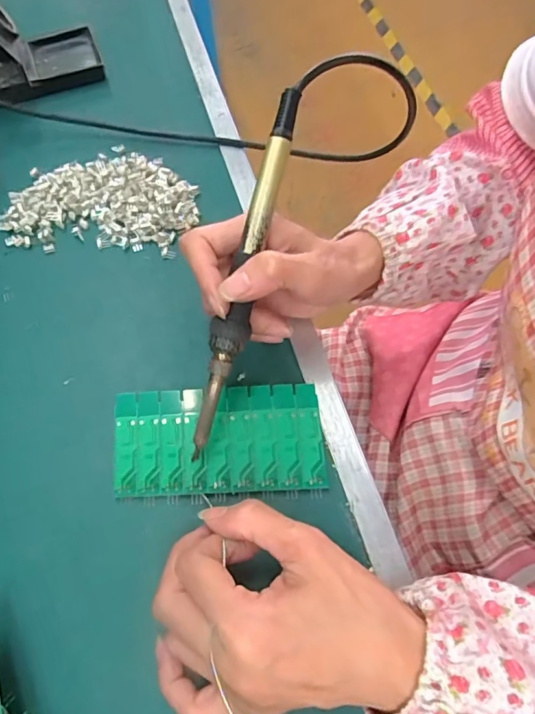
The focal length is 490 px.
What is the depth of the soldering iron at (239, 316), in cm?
26.4
